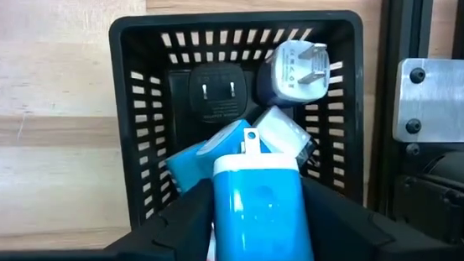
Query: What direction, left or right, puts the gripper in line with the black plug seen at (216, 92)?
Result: left
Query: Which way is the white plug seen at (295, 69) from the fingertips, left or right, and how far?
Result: right 2 centimetres
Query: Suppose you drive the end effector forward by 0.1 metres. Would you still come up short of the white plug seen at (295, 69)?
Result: no
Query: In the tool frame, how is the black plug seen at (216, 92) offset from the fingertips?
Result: left 2 centimetres, up 3 centimetres, forward 6 centimetres
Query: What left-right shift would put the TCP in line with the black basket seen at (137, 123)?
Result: left 6 centimetres
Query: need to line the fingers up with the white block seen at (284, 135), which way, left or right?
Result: right
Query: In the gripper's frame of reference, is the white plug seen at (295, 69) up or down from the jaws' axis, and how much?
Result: up 4 centimetres
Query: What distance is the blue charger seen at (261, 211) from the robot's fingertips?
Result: roughly 2 centimetres
